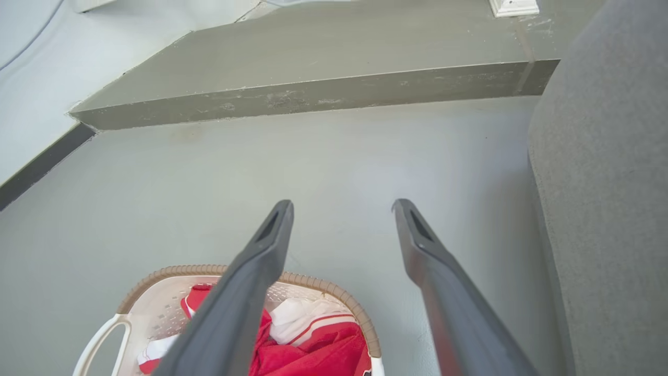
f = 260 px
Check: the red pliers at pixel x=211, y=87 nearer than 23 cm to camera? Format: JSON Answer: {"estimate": null}
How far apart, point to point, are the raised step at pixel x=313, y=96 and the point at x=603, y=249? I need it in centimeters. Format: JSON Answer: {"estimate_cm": 45.5}
